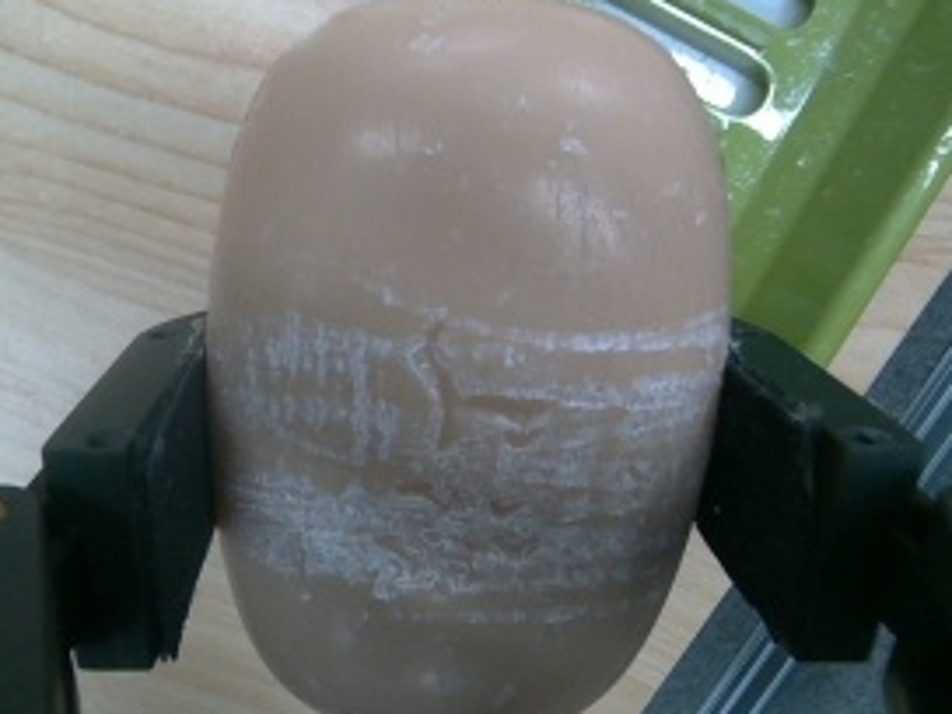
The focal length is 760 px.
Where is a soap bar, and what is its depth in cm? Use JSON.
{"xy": [470, 327], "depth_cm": 6.7}
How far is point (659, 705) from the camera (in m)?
1.06
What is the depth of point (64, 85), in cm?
15.1
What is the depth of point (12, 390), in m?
0.17
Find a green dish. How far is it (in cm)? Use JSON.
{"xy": [855, 64], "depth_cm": 14.7}
